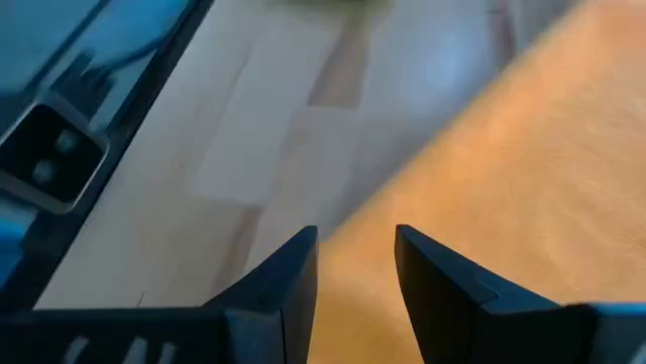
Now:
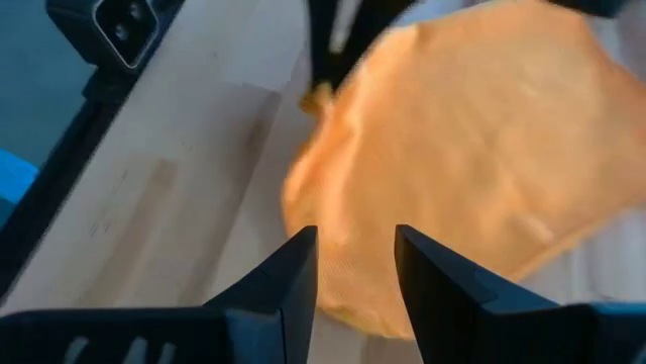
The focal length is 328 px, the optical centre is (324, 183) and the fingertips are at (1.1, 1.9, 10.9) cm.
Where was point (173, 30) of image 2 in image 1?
[129, 152]
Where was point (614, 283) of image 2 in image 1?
out of view
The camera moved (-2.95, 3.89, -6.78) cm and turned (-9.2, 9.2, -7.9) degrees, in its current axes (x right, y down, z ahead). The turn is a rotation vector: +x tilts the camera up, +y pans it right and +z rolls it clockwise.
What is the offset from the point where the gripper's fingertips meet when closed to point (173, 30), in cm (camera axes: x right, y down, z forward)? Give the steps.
Match in image 1: (129, 152)
Lens distortion: small
Without the rotation = (129, 152) rotated by (9.2, -9.2, 7.9) degrees = (51, 55)
Shift in x = 51 - 173 = -122 px
Pixels from centre = 51 - 324 = -273 px
Depth = (focal length · move right - pixels from centre · move ahead) / shift = (328 · (-2.95) - (-273) · (-6.78)) / (-122) = (-967.6 - 1850.94) / (-122) = -2818.54 / (-122) = 23.1 cm
Right of the camera ≈ -10.8 cm
Down from the camera ≈ -10.8 cm
From the fingertips = (right, down, depth) - fingertips = (-10.8, -10.8, 23.1) - (1.1, 1.9, 10.9) = (-11.9, -12.7, 12.2) cm
Is that point where the fingertips would close? no
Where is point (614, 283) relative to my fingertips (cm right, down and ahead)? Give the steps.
Match in image 1: out of view, so can't triangulate
Depth by eye ≈ 21.6 cm
Right of the camera ≈ 19.3 cm
Down from the camera ≈ 6.7 cm
From the fingertips = (right, down, depth) - fingertips = (19.3, 6.7, 21.6) - (1.1, 1.9, 10.9) = (18.2, 4.8, 10.7) cm
Is that point where the fingertips would close? no
